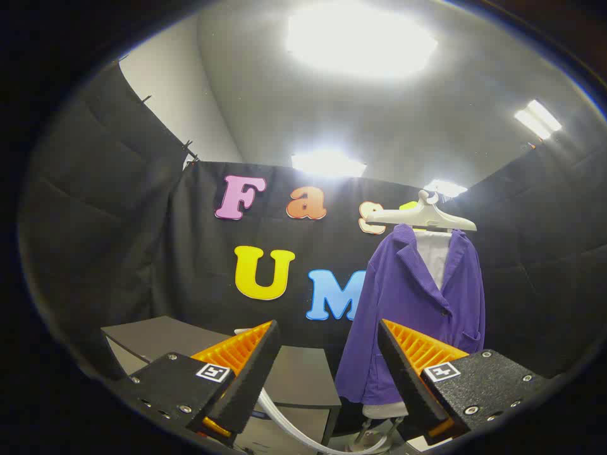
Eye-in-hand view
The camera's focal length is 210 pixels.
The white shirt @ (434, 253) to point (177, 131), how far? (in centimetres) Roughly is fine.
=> My estimate is 179 centimeters.
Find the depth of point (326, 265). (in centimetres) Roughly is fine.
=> About 105 centimeters.
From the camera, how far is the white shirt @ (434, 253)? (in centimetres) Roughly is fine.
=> Around 48 centimeters.
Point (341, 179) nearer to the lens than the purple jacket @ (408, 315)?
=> no
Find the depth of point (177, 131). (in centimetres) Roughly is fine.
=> About 121 centimeters from the camera.
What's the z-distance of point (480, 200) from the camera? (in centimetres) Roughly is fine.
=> The depth is 88 centimeters.
